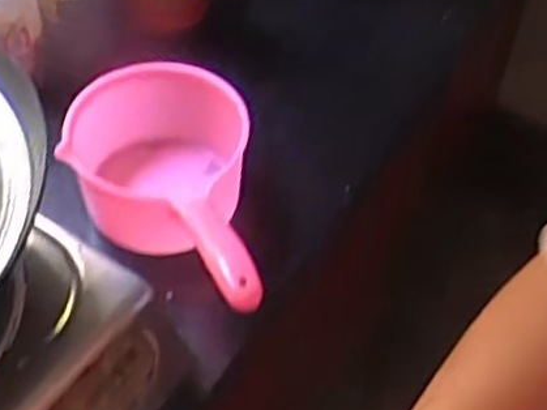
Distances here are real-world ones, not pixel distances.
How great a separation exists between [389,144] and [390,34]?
17.8 cm

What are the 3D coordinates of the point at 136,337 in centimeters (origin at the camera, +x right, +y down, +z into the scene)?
(-10.4, 10.1, 66.7)

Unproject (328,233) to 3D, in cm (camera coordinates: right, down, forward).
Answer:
(7.9, 4.1, 128.1)

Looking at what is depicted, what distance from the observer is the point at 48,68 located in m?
0.909

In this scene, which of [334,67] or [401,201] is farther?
[401,201]

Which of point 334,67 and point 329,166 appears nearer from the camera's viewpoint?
point 334,67

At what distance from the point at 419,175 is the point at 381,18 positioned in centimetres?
28.8

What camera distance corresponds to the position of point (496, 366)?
0.435 metres

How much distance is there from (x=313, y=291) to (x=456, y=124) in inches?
12.82

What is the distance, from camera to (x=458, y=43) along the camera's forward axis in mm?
1098

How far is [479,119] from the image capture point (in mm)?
1265

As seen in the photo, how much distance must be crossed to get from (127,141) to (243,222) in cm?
34.9

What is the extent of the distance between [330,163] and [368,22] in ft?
0.679

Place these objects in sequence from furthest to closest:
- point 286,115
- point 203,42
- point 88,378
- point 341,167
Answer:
point 341,167, point 286,115, point 203,42, point 88,378

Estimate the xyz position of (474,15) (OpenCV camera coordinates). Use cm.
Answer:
(24.3, -23.0, 107.9)

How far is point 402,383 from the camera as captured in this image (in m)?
1.477

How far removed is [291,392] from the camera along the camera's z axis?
4.612ft

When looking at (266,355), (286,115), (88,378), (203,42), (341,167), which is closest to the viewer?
(88,378)

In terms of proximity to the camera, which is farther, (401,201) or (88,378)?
(401,201)

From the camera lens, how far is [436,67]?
1.122 m

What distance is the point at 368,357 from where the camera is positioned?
4.719ft

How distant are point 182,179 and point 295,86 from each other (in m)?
0.265

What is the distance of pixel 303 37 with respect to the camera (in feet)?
3.437
